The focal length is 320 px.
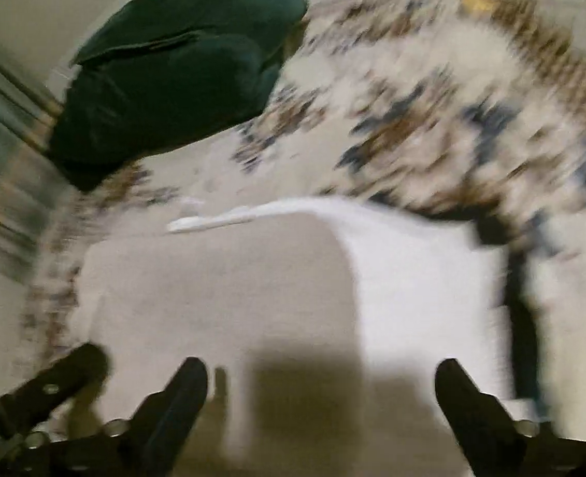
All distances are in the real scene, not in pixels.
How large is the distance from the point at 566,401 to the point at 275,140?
1.572ft

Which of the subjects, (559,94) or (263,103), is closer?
(559,94)

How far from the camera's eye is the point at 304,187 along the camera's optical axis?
0.391 meters

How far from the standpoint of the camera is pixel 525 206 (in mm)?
244

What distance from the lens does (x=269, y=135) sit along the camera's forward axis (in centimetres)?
48.7

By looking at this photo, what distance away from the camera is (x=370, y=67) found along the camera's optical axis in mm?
469

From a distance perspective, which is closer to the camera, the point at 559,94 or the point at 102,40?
the point at 559,94

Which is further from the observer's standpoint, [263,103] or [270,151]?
[263,103]

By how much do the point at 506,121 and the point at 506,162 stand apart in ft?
0.231

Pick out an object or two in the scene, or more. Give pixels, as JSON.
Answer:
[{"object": "white folded cloth", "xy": [426, 281]}, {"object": "smooth folded slab", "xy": [229, 317]}]

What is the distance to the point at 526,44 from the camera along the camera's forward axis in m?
0.350

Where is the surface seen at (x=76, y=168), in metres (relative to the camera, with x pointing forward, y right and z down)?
(0.739, -0.610, -0.212)

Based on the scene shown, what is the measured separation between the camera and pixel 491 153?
11.40 inches

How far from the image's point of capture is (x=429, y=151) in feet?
1.076

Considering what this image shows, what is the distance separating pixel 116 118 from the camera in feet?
2.040

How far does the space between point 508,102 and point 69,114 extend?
3.062 feet

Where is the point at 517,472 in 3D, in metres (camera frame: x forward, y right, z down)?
(0.043, 0.049, 0.051)

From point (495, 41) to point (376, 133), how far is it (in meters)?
0.307
